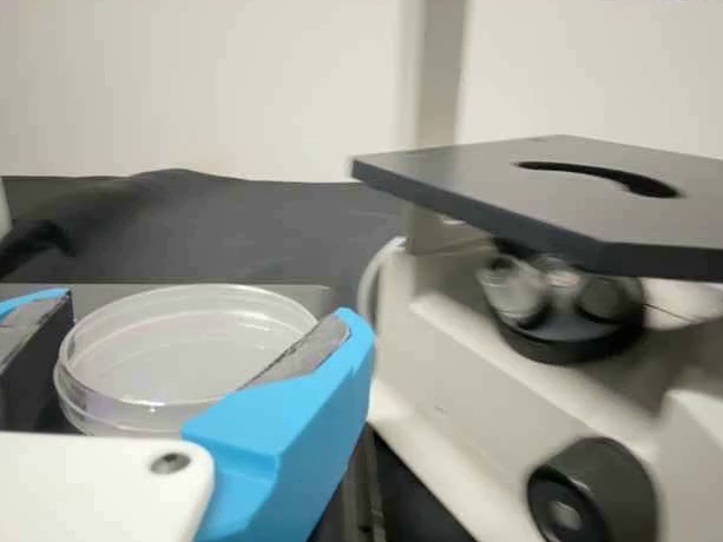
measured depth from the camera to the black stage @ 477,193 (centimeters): 21.7
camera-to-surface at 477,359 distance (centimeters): 26.2
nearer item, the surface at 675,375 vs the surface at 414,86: surface at 675,375
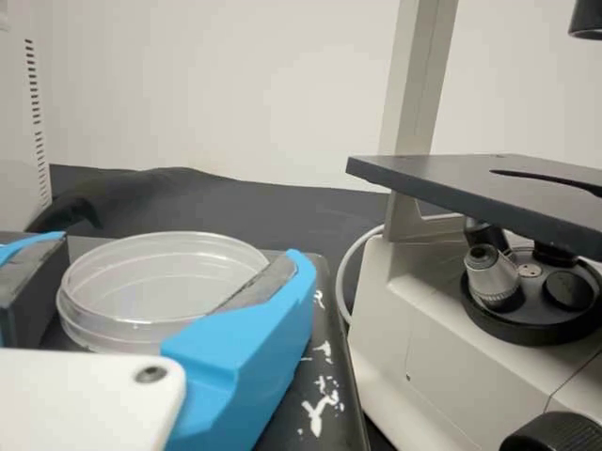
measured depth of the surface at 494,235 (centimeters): 22.6
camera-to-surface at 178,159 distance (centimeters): 88.1
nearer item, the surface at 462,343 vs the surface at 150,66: surface at 462,343
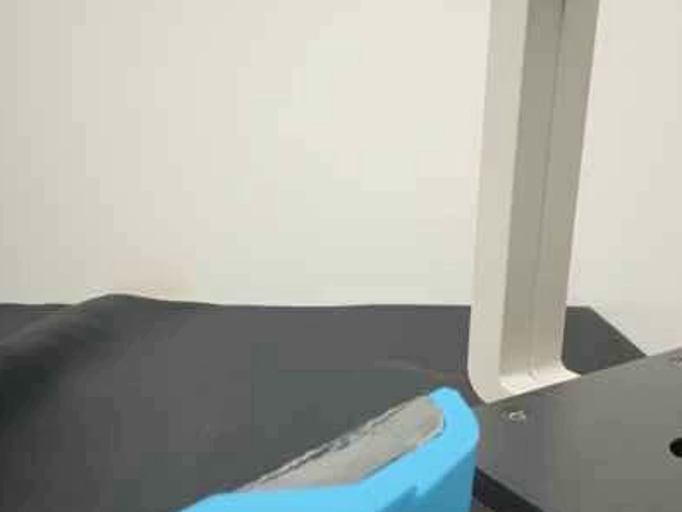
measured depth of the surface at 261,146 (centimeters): 87.7
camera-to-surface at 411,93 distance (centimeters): 83.7
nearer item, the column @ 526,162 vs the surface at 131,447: column @ 526,162
